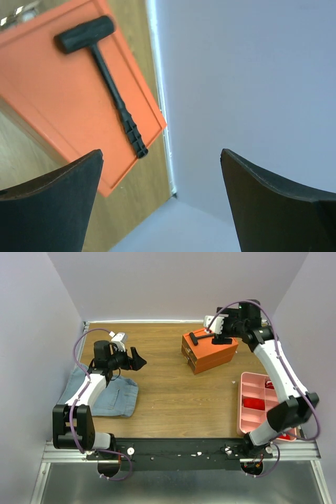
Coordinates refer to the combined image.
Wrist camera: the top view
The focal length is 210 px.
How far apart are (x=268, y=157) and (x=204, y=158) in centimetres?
17.6

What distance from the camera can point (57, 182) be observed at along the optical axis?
0.09 meters

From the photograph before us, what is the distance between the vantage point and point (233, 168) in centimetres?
12.2

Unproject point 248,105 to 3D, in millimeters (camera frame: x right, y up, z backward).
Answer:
(167, 46, -434)

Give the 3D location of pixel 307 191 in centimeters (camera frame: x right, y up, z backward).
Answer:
(5.0, -2.3, -7.3)

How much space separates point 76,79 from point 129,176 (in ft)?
1.11

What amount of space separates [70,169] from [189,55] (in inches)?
17.29

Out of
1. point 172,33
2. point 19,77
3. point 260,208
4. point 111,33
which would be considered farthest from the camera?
point 172,33

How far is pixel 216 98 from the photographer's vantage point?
48.1 centimetres

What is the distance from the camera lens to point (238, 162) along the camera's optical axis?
0.11 metres

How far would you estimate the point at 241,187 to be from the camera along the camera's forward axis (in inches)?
4.25

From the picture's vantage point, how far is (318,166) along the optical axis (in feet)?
1.25

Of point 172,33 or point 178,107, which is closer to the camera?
point 172,33

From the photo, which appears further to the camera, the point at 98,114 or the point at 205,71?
the point at 205,71

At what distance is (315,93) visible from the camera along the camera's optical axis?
0.34m

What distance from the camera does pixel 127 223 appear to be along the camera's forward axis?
0.55 m

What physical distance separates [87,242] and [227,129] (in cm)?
41.2
